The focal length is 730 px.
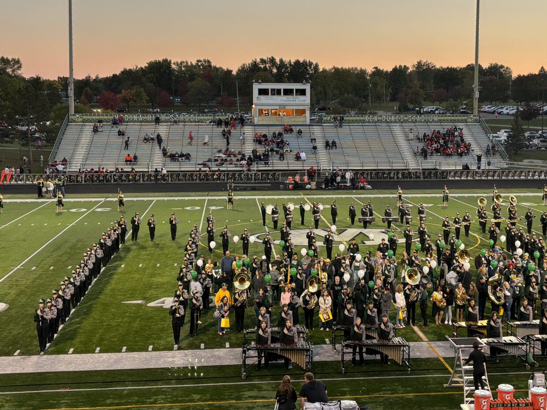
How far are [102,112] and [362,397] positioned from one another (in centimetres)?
6817

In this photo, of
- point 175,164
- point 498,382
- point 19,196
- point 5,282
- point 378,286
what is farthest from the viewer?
point 175,164

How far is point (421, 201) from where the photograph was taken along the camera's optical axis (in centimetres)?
4325

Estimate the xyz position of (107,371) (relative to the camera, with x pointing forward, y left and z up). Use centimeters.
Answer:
(1648, 354, -357)

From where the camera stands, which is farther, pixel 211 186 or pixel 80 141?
pixel 80 141

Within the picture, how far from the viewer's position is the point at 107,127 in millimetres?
66524

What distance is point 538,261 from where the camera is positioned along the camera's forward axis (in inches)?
849

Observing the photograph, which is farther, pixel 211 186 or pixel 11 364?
pixel 211 186

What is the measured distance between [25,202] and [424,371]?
33.9 m

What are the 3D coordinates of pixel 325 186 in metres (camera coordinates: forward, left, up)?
(49.42, -3.56, 1.24)

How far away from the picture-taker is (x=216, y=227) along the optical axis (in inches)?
1360

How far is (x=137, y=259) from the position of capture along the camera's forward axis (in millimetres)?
28314

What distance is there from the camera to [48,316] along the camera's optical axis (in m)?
17.8

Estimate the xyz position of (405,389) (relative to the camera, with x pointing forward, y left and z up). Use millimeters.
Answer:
(14995, -2702, -3729)

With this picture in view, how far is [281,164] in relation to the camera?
197ft

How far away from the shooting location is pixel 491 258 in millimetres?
20617

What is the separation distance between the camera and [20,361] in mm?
17339

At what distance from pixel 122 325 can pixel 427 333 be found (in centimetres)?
799

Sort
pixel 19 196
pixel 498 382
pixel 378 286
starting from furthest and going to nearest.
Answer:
1. pixel 19 196
2. pixel 378 286
3. pixel 498 382

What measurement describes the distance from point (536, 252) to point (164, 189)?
3161 cm

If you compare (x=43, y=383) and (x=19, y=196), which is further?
(x=19, y=196)

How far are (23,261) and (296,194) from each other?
21.7 m

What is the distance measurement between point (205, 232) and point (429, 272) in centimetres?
1436
